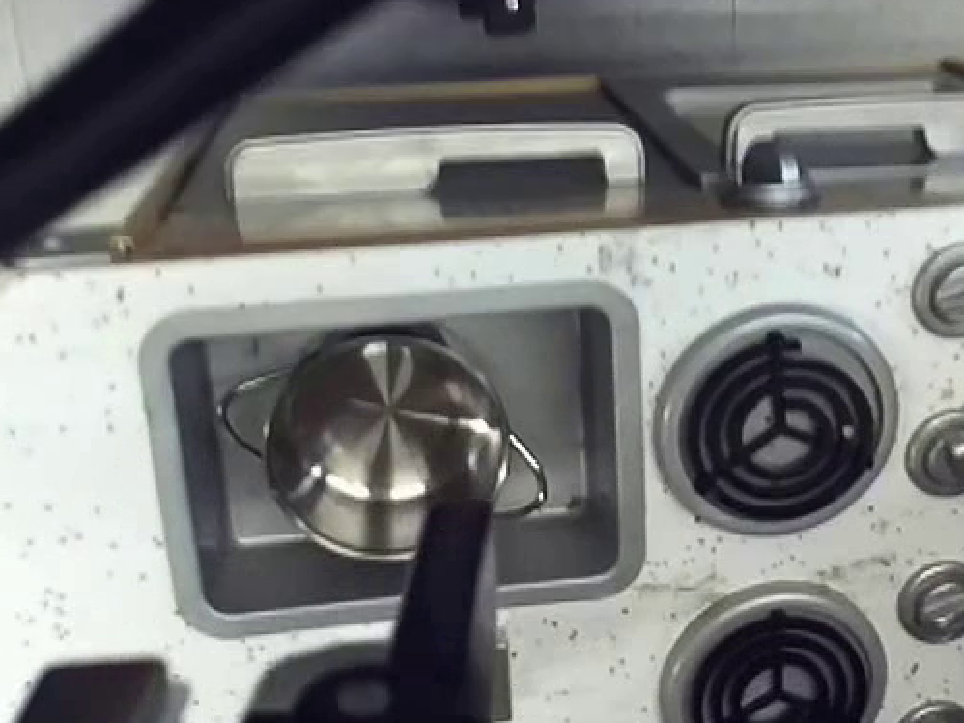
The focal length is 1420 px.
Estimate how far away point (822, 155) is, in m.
0.843
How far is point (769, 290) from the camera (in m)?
0.745
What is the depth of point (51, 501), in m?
0.734
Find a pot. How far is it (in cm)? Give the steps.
Location: (385, 441)
Endpoints: (277, 500), (497, 395)
Size in pixels = sqrt((497 - 277)^2 + (500 - 395)^2) = 244 px
Physical size ≈ 13.2 cm
Distance from the camera = focal length * physical size / size in pixels = 1420 * 13.2 / 244 = 76.8 cm
